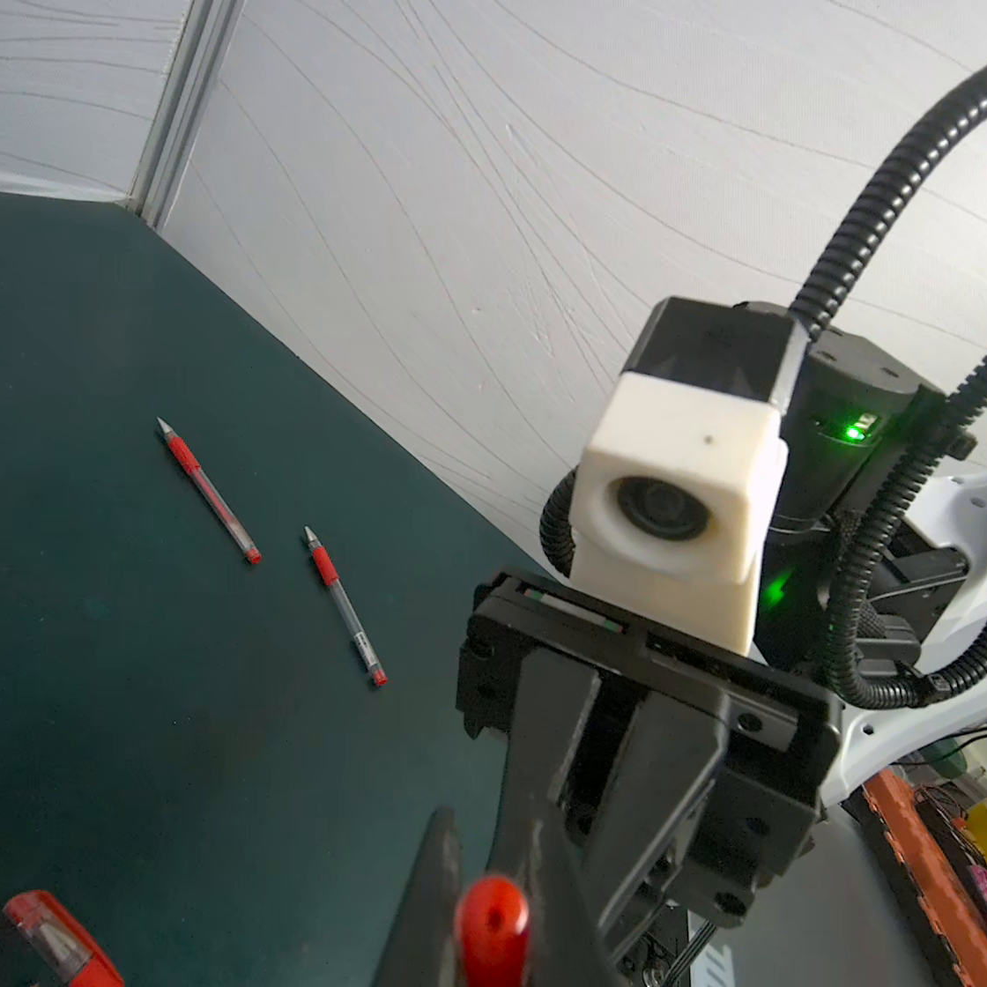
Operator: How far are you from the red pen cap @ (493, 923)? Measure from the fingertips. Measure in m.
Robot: 0.026
